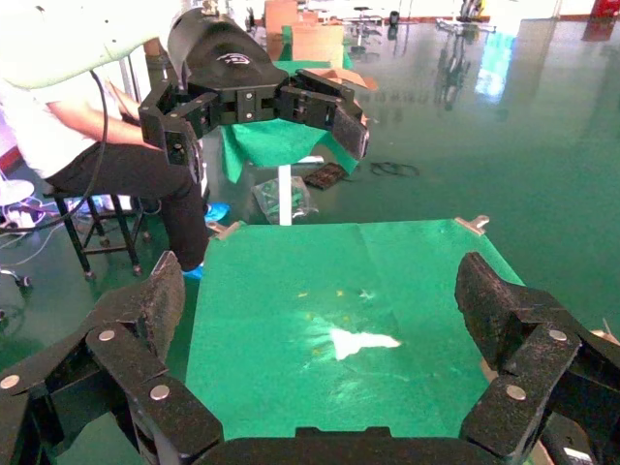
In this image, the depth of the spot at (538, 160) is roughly 285.8 centimetres.
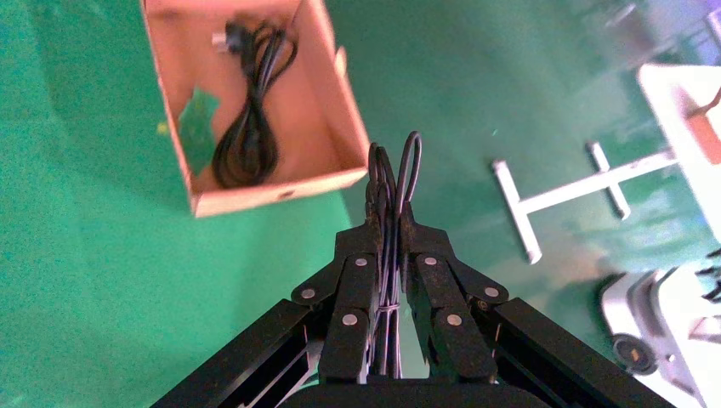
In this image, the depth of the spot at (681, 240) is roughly 85.1 centimetres.
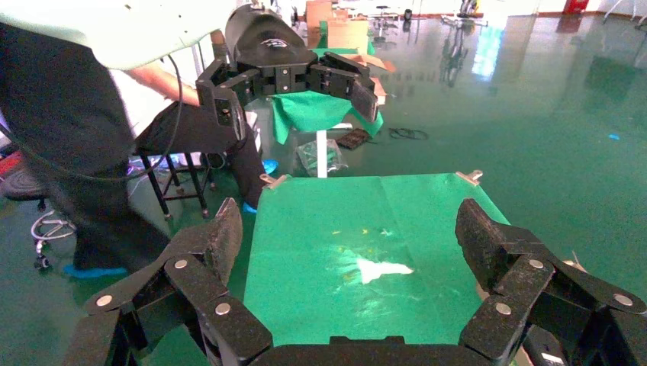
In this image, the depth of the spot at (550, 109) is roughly 302.8 centimetres.
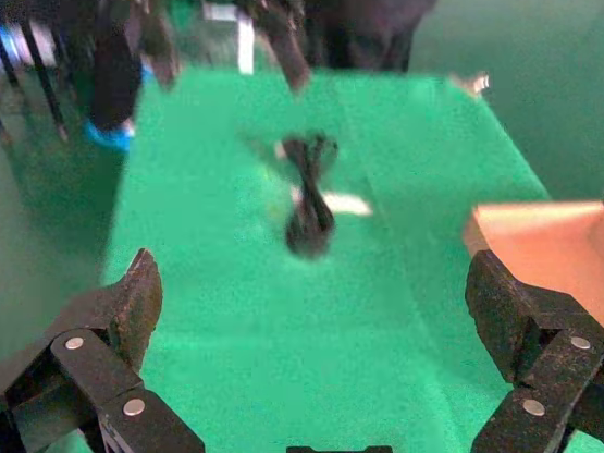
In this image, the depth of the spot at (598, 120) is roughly 217.3 centimetres.
